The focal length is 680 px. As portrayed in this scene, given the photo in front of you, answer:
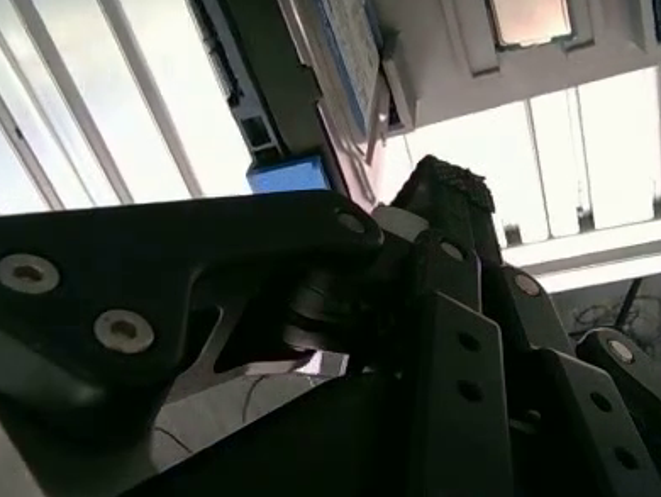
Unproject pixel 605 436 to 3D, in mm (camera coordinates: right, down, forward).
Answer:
(35, 24, 83)

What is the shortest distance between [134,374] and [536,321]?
0.070 meters

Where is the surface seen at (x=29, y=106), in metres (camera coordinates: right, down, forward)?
(-0.151, -0.072, 0.356)

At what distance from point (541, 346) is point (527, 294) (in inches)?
0.72

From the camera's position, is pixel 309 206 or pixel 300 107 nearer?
pixel 309 206

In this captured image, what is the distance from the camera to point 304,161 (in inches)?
6.91

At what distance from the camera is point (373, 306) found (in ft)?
0.371

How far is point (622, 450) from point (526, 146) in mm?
271

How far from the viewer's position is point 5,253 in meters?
0.078

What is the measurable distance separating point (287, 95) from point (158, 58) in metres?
0.186

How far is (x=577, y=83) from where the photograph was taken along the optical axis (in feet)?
1.000

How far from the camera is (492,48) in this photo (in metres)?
0.292

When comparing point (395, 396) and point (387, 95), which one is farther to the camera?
point (387, 95)

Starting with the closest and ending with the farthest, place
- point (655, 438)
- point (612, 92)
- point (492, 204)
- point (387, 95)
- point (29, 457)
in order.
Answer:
point (29, 457) < point (655, 438) < point (492, 204) < point (387, 95) < point (612, 92)

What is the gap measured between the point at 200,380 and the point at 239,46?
0.315 feet

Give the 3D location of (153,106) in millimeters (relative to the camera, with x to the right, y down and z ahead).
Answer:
(-88, -72, 349)

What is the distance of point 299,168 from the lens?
0.577 feet

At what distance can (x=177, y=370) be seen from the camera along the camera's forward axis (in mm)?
75

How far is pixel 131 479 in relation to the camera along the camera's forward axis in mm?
72

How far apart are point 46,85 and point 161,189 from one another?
0.075 meters

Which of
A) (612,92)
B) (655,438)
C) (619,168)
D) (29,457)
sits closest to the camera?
(29,457)

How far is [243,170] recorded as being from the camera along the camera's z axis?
362 mm

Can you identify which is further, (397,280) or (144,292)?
(397,280)
